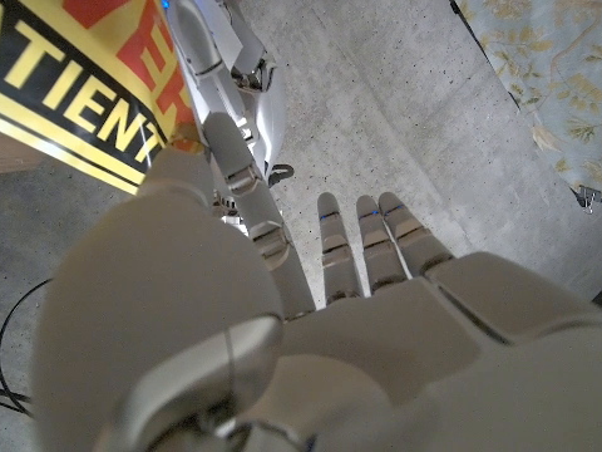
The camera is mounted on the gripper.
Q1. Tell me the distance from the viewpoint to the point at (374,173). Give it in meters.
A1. Around 0.798 meters.

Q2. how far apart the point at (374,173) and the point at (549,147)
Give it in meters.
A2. Around 0.433 meters.

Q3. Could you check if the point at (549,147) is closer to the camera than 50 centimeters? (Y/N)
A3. N.

